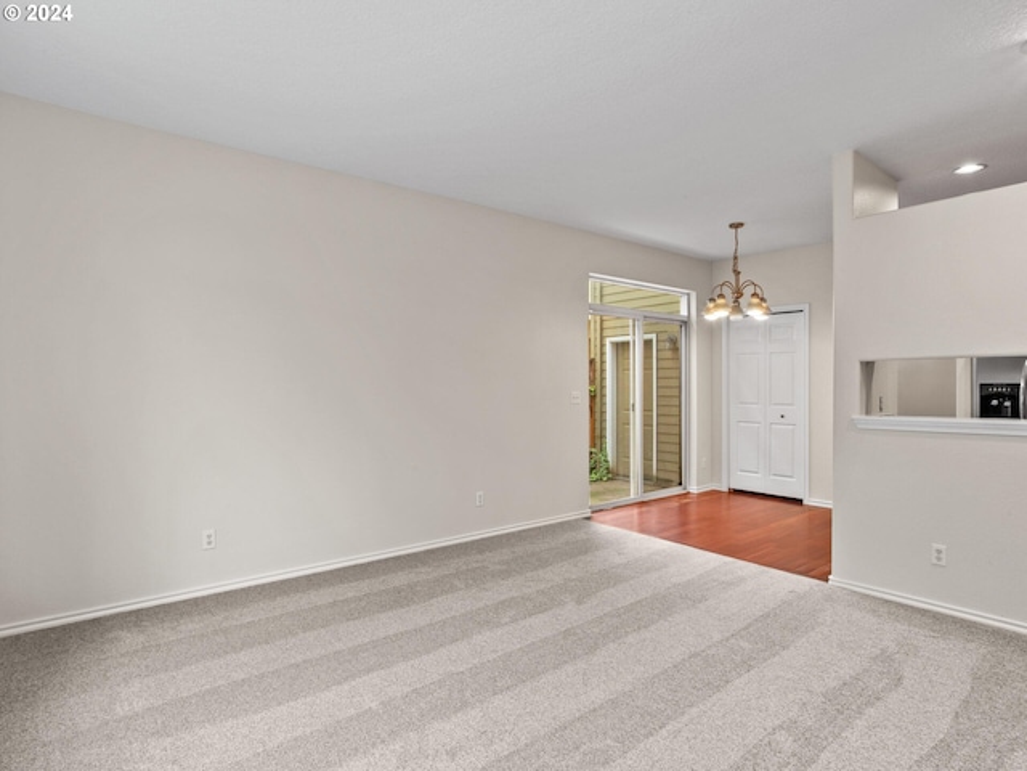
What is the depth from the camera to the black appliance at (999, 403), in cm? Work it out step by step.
Edge pixels: (979, 400), (1018, 400)
True size across the line of sight ≈ 25.0 cm
Apparent size = 1018 − 979 = 39 px
Focal length ≈ 580 px
Depth = focal length × true size / apparent size = 580 × 25.0 / 39 = 371.8 cm
